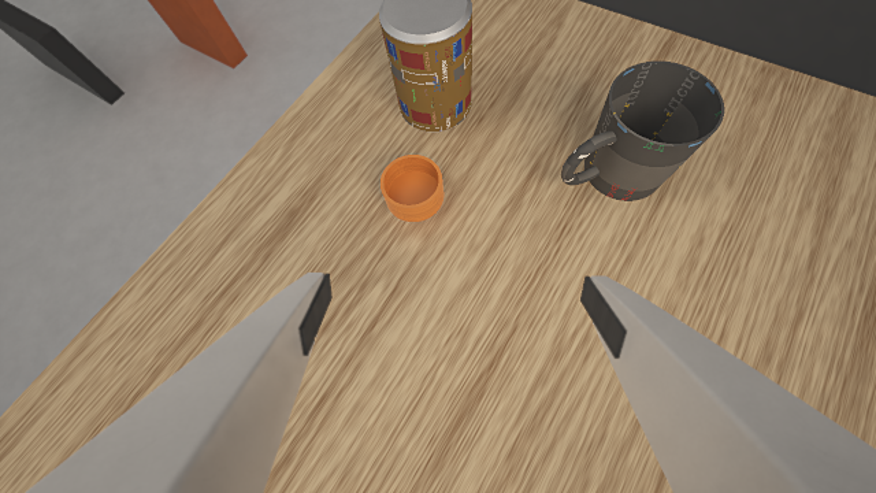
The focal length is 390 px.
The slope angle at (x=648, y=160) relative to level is 87 degrees.
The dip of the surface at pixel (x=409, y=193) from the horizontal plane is 0 degrees.
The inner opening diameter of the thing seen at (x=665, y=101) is 7.5 centimeters.
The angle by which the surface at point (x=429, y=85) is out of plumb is 0 degrees.
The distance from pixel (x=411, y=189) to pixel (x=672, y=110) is 23.1 centimeters.
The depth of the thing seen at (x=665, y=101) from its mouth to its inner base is 8.0 centimeters.
